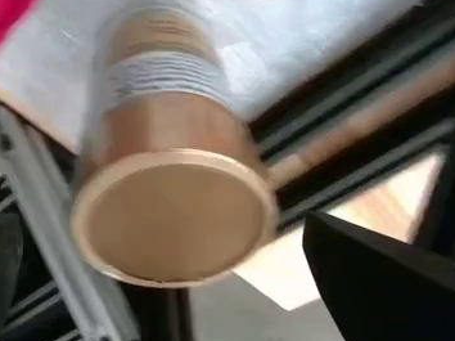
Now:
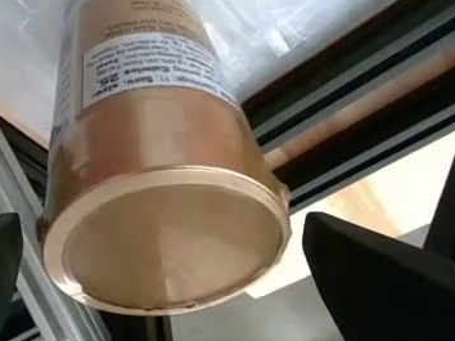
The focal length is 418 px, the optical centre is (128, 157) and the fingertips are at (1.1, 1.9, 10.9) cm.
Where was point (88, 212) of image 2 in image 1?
[104, 188]
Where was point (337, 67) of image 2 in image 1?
[343, 79]
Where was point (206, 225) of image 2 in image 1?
[204, 201]
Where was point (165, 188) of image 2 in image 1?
[166, 167]
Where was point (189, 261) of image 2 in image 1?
[193, 236]
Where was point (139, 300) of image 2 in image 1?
[153, 272]
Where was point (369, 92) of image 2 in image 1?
[378, 99]
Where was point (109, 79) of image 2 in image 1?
[125, 87]
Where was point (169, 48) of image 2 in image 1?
[175, 62]
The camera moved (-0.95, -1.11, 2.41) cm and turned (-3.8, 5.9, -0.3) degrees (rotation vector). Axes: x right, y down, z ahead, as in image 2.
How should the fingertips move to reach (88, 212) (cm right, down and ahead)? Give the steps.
Same point in image 1: (104, 188)
Lens distortion: small
With the camera's turn undone = (104, 188) rotated by (3.8, -5.9, 0.3) degrees = (60, 160)
Disparity in y = 160 - 212 = -52 px
Pixels from centre = 160 - 157 = 3 px
Depth = (focal length * move down - pixels from centre * move ahead) / disparity = (418 * (-1.11) - 3 * 2.41) / (-52) = (-463.98 - 7.23) / (-52) = -471.21 / (-52) = 9.1 cm
Right of the camera = (x - centre x) * depth / focal length = (88 - 128) * 9.1 / 418 = -0.9 cm
Down from the camera = (y - centre y) * depth / focal length = (212 - 157) * 9.1 / 418 = 1.2 cm
From the fingertips = (right, down, depth) - fingertips = (-0.9, 1.2, 9.1) - (1.1, 1.9, 10.9) = (-2.0, -0.7, -1.8) cm
Is that point where the fingertips would close? maybe
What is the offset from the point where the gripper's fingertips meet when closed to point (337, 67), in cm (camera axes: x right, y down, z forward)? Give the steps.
Same point in image 1: (343, 79)
Lens distortion: small
With the camera's turn undone = (343, 79) rotated by (3.8, -5.9, 0.3) degrees = (294, 55)
Disparity in x = 294 - 337 = -43 px
Pixels from centre = 294 - 128 = 166 px
Depth = (focal length * move right - pixels from centre * move ahead) / disparity = (418 * (-0.95) - 166 * 2.41) / (-43) = (-397.1 - 400.06) / (-43) = -797.16 / (-43) = 18.5 cm
Right of the camera = (x - centre x) * depth / focal length = (337 - 128) * 18.5 / 418 = 9.2 cm
Down from the camera = (y - centre y) * depth / focal length = (67 - 157) * 18.5 / 418 = -4.0 cm
From the fingertips = (right, down, depth) - fingertips = (9.2, -4.0, 18.5) - (1.1, 1.9, 10.9) = (8.1, -5.9, 7.6) cm
Is that point where the fingertips would close? no
